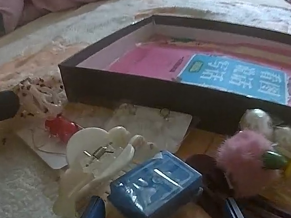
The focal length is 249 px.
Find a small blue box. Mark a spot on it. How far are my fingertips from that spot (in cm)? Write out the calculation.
Where the fingertips would meet: at (163, 209), depth ~ 12.9 cm
Small blue box: at (157, 191), depth ~ 11.9 cm
Ahead = object depth - fingertip depth = 11.9 - 12.9 = -1.0 cm
Right of the fingertips ~ -0.3 cm
Down from the fingertips ~ -1.2 cm
Straight-line distance = sqrt(ahead**2 + right**2 + down**2) = sqrt((-1.0)**2 + (-0.3)**2 + (-1.2)**2) = 1.6 cm
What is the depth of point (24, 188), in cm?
15.0
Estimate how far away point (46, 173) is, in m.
0.161
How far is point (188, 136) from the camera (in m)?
0.193
